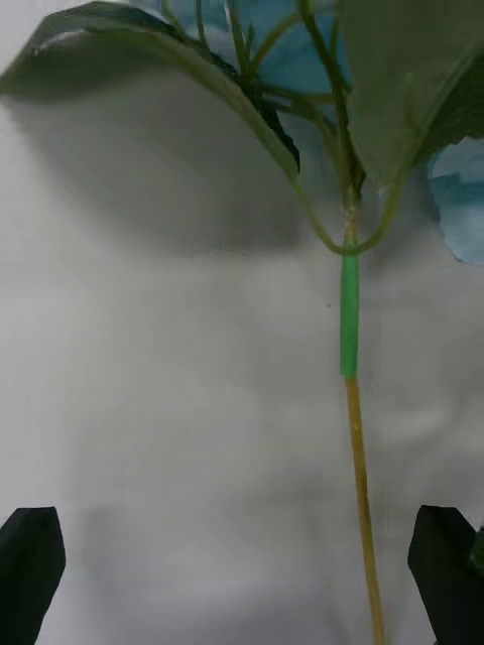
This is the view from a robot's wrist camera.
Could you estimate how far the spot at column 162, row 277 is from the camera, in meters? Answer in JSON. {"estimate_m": 0.129}
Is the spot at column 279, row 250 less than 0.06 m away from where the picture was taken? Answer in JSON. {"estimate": false}
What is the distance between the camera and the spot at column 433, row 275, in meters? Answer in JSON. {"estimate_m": 0.134}
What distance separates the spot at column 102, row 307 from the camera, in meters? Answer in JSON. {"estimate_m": 0.127}
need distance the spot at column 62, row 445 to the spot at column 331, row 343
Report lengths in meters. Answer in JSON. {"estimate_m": 0.092}
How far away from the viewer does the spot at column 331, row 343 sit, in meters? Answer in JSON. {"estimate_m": 0.130}
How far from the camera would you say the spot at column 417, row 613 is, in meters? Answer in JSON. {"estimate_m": 0.125}
